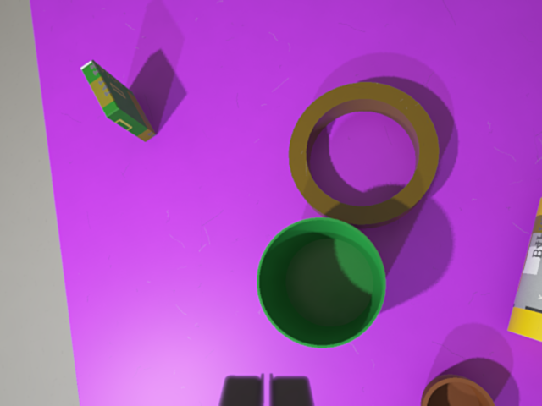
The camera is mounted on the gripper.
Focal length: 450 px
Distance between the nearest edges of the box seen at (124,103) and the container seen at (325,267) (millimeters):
145 mm
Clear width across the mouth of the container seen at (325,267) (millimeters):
70 mm
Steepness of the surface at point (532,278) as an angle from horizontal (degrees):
63°
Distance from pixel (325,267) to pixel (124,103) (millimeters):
190 mm
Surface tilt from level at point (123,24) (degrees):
0°
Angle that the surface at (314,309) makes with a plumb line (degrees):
90°
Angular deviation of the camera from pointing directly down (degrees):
15°
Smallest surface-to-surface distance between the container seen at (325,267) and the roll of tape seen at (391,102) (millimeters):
6 mm
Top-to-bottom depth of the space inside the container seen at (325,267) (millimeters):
66 mm
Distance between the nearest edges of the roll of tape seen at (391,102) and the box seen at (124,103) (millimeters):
116 mm
